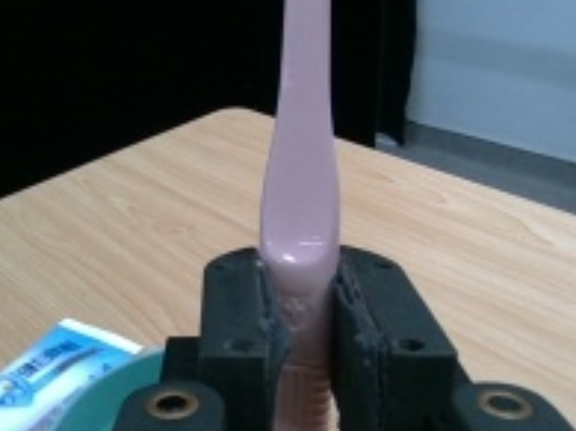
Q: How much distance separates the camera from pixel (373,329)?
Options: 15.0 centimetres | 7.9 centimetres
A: 7.9 centimetres
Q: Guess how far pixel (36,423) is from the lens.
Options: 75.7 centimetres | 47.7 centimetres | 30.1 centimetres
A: 30.1 centimetres
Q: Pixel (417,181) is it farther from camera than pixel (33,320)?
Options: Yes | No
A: Yes
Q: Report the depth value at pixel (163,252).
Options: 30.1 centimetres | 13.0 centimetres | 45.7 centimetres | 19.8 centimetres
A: 45.7 centimetres
